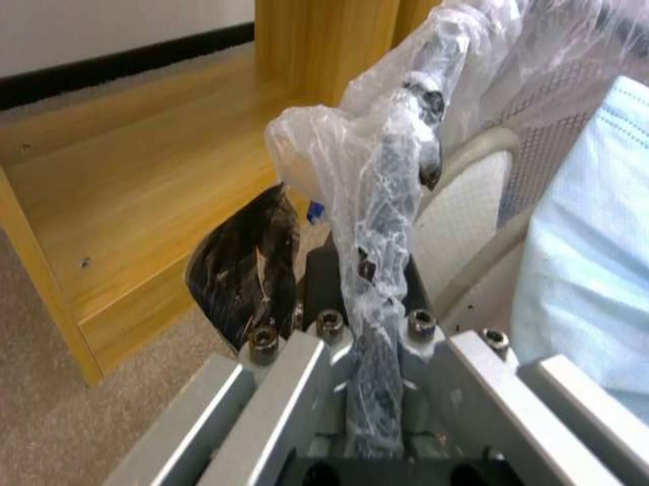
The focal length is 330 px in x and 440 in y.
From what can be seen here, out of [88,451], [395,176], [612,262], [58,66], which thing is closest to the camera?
[395,176]

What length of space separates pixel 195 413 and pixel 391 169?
71mm

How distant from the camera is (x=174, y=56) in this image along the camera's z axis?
0.94 m

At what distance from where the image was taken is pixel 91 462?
0.38 meters

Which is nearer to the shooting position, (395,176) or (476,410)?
(476,410)

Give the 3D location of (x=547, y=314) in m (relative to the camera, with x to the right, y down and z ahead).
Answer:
(0.094, 0.022, 0.137)

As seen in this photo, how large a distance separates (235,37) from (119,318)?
0.86 meters

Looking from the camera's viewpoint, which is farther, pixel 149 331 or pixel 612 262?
pixel 149 331

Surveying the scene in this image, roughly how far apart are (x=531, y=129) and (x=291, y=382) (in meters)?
0.15

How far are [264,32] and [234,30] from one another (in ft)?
0.94

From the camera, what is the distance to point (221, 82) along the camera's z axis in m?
0.74

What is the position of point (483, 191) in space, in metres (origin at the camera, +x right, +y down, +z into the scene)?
(0.080, -0.020, 0.166)

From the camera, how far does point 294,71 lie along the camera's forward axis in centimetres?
79.4

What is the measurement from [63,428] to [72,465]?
0.04m

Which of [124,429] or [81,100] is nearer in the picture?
[124,429]

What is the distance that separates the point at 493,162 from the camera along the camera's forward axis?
0.16 metres

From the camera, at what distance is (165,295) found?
1.495 ft

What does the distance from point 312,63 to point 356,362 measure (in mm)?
744

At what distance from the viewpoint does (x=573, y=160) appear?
0.455ft

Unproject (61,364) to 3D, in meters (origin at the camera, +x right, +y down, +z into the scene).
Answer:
(-0.350, 0.120, 0.438)

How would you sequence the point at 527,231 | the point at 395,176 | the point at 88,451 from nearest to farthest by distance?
the point at 395,176 → the point at 527,231 → the point at 88,451

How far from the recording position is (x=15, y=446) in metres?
0.38

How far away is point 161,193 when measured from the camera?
1.663 ft
